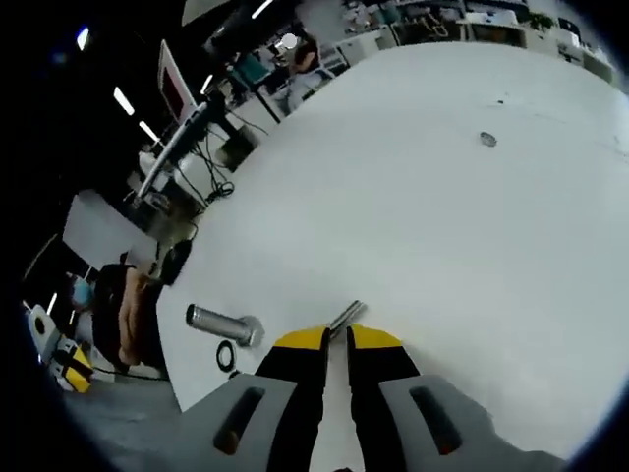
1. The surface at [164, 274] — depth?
331 mm
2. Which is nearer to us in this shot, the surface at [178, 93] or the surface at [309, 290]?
the surface at [309, 290]
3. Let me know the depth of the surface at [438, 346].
97 mm
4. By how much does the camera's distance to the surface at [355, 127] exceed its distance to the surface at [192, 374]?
92 mm
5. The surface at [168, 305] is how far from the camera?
308 mm
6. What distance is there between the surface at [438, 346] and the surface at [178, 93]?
709 mm
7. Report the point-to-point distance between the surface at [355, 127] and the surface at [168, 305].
469 mm
